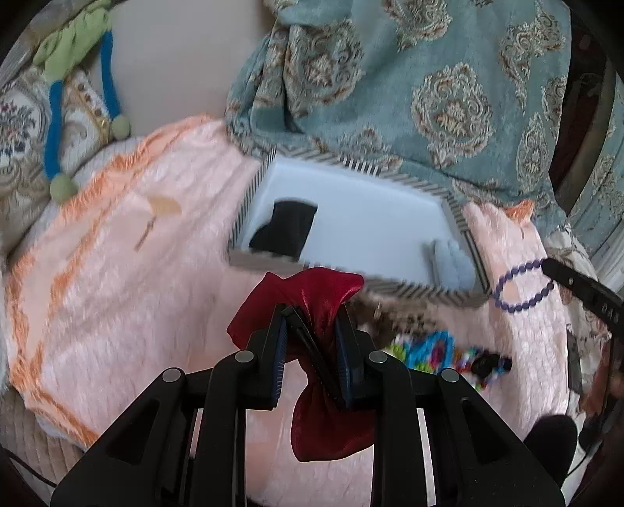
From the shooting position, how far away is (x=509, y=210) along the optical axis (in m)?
0.438

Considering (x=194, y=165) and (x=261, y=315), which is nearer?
(x=261, y=315)

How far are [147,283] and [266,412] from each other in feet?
0.537

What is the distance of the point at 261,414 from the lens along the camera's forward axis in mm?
163

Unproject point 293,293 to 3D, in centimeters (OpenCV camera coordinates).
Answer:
(-0.7, 1.8, 11.6)

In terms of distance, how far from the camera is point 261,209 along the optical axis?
1.023ft

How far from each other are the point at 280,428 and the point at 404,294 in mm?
185

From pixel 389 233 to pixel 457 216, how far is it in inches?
5.75

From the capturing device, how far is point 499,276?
0.316 m

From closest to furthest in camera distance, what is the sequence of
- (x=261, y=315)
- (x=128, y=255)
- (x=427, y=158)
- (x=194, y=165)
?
(x=261, y=315) → (x=128, y=255) → (x=194, y=165) → (x=427, y=158)

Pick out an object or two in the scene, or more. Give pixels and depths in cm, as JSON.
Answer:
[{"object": "red satin hair bow", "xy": [312, 296], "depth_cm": 11.3}, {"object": "pale blue scrunchie", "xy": [452, 261], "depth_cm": 26.7}, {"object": "striped box", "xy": [406, 291], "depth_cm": 24.2}, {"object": "pink quilt", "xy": [117, 273], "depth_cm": 21.4}]

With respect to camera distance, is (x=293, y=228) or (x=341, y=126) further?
(x=341, y=126)

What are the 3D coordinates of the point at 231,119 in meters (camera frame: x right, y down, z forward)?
(-0.147, -0.259, 0.388)

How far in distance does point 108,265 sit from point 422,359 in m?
0.368

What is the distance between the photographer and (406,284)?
232mm

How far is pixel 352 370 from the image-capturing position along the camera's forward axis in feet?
0.230

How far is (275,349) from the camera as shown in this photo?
3.21 inches

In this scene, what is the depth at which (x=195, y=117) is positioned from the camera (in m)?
0.460
